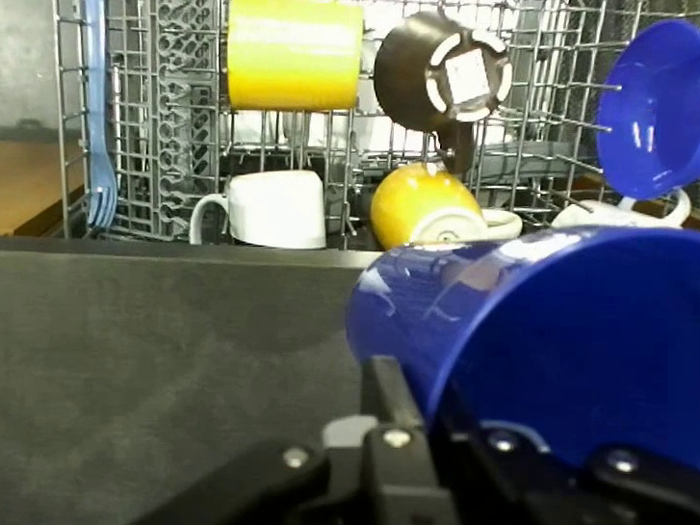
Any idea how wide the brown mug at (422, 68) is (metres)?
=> 0.081m.
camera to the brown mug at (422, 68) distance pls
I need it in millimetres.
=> 508mm.
